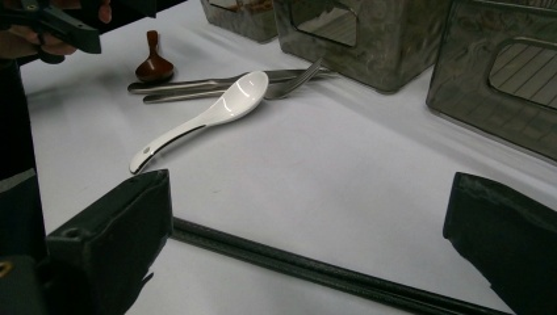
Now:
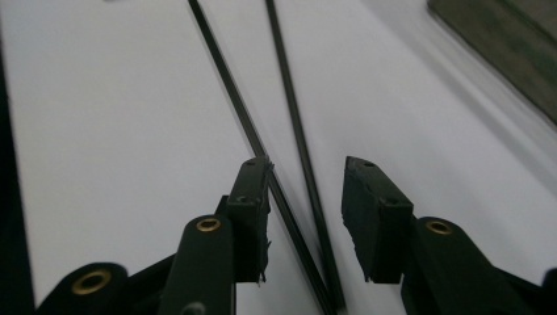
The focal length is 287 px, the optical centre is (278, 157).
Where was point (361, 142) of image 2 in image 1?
[433, 263]
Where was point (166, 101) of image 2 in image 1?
[214, 266]
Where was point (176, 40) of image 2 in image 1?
[209, 196]
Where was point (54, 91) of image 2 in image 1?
hidden
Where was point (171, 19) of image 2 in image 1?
[200, 177]
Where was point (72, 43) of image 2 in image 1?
hidden
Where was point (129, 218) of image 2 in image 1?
out of view
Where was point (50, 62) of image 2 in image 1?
hidden
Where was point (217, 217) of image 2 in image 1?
on the gripper
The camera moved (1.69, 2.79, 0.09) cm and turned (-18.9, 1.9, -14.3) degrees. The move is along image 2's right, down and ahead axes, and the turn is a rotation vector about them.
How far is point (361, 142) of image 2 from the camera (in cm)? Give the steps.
Same point in image 1: (433, 263)
Lens distortion: small
Corrected for the turn = (433, 263) rotated by (18.9, -1.9, 14.3) degrees = (393, 194)
Parallax in y = 194 - 142 = 52 px
Pixels from centre = 194 - 157 = 37 px
Depth = (focal length * move down - pixels from centre * move ahead) / parallax = (287 * 2.79 - 37 * 0.09) / 52 = (800.73 - 3.33) / 52 = 797.4 / 52 = 15.3 cm
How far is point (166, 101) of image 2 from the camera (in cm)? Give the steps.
Same point in image 1: (214, 266)
Lens distortion: small
Corrected for the turn = (214, 266) rotated by (18.9, -1.9, 14.3) degrees = (195, 149)
Parallax in y = 149 - 101 = 48 px
Pixels from centre = 149 - 157 = -8 px
Depth = (focal length * move down - pixels from centre * move ahead) / parallax = (287 * 2.79 - (-8) * 0.09) / 48 = (800.73 - (-0.72)) / 48 = 801.45 / 48 = 16.7 cm
